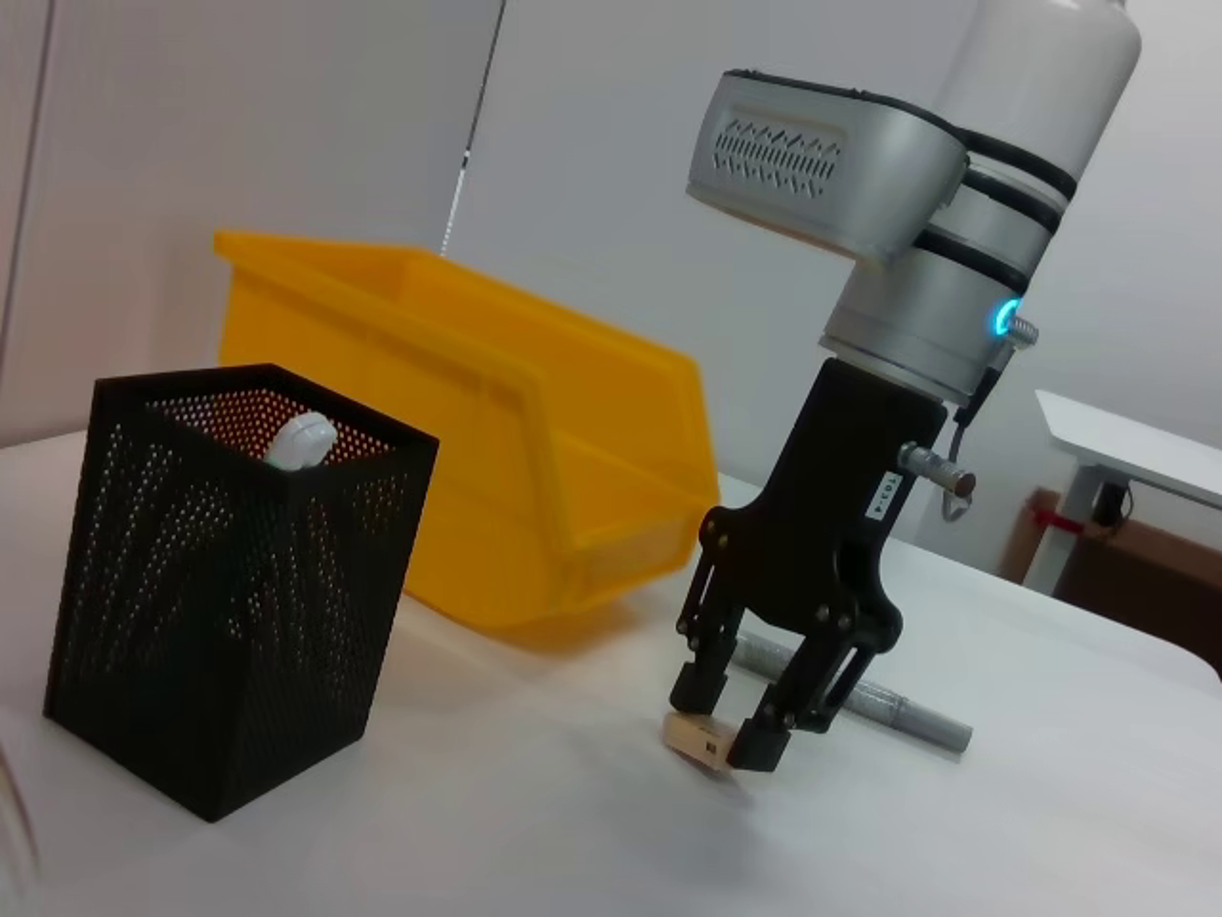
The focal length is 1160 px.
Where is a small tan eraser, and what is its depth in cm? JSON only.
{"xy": [692, 734], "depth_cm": 44.4}
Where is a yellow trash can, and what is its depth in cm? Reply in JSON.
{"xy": [480, 480], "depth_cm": 47.4}
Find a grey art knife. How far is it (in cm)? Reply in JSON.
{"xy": [898, 713], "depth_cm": 52.3}
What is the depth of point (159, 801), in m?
0.34
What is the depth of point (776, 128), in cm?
35.0
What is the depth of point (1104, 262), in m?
2.49
